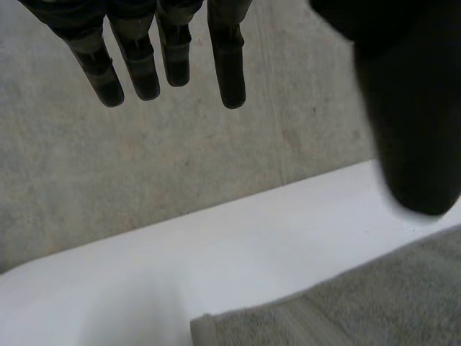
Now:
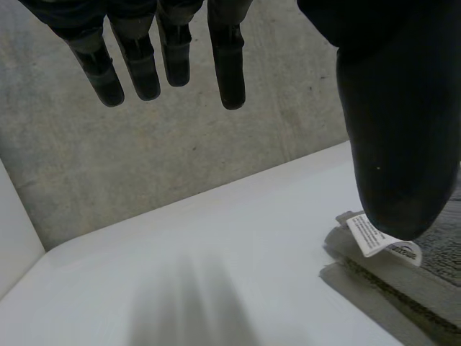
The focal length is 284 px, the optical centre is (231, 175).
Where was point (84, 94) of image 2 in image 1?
[64, 89]
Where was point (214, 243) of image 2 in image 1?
[220, 288]
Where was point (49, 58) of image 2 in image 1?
[23, 41]
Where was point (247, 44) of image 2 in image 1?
[254, 55]
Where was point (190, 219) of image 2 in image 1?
[182, 249]
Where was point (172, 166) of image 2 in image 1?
[160, 181]
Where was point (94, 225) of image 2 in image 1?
[60, 244]
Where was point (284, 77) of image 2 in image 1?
[289, 95]
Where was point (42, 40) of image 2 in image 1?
[15, 17]
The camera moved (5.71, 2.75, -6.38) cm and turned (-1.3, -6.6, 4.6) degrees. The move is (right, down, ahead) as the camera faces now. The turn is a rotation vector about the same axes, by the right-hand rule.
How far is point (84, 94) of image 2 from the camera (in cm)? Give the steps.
Match in image 1: (64, 89)
Lens distortion: small
With the camera's turn undone = (64, 89) rotated by (1.3, 6.6, -4.6) degrees = (98, 99)
Disparity in x = 98 − 84 = 14 px
Pixels from centre = 98 − 231 = -133 px
Depth = (focal length × move right − pixels from centre × move ahead) / disparity = (284 × 5.71 − (-133) × (-6.38)) / 14 = (1621.64 − 848.54) / 14 = 773.1 / 14 = 55.2 cm
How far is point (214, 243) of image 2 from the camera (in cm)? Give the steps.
Match in image 1: (220, 288)
Lens distortion: small
With the camera's turn undone = (220, 288) rotated by (1.3, 6.6, -4.6) degrees = (261, 280)
Disparity in x = 261 − 214 = 47 px
Pixels from centre = 261 − 231 = 30 px
Depth = (focal length × move right − pixels from centre × move ahead) / disparity = (284 × 5.71 − 30 × (-6.38)) / 47 = (1621.64 − (-191.4)) / 47 = 1813.04 / 47 = 38.6 cm
